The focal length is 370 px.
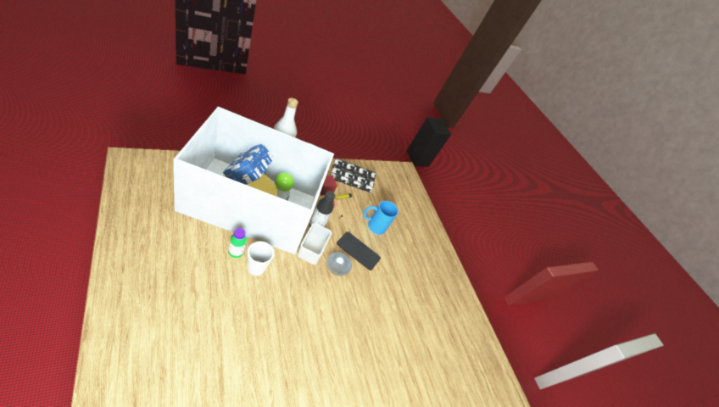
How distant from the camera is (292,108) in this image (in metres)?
1.14

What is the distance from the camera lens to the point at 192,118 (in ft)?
7.52

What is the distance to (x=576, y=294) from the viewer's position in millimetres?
2512

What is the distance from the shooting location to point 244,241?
3.402 feet

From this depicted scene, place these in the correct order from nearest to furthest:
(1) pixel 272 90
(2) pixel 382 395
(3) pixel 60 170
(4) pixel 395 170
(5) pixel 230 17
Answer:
(2) pixel 382 395, (4) pixel 395 170, (3) pixel 60 170, (5) pixel 230 17, (1) pixel 272 90

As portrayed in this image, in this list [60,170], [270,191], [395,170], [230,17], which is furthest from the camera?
[230,17]

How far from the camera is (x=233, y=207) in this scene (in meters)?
1.04

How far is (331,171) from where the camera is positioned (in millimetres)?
1437

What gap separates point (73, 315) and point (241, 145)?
97.5cm

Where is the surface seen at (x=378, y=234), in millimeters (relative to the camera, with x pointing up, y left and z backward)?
(-111, -69, -1327)

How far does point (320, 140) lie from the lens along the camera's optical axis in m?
2.59

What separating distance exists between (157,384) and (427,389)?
686 mm

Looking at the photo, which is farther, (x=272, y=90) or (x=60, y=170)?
(x=272, y=90)

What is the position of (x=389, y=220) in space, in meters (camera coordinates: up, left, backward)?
(-0.057, -0.103, -1.264)

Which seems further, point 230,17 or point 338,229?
point 230,17

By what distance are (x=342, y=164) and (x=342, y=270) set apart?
17.47 inches

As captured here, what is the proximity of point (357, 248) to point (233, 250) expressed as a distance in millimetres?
402

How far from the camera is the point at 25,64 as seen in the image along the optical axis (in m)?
2.10

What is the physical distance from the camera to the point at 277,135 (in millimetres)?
1160

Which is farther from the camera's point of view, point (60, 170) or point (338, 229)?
point (60, 170)

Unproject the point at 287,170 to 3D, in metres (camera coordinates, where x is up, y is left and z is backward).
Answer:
(0.112, 0.245, -1.261)

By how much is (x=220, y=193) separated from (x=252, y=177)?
11.6cm

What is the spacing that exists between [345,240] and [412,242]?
26.7cm
